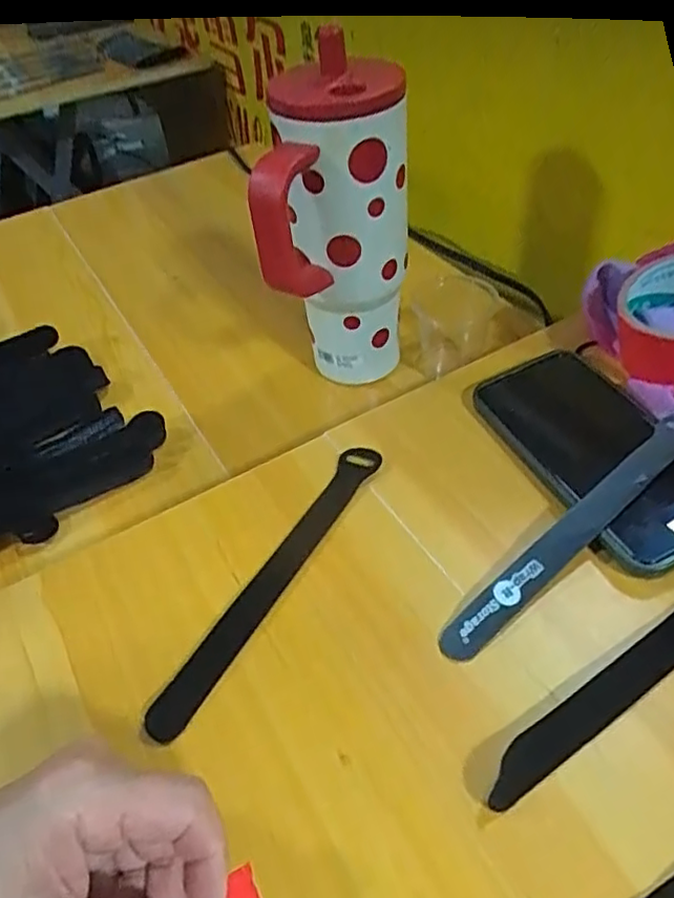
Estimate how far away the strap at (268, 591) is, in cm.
35.5
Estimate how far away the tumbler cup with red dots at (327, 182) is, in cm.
45.1
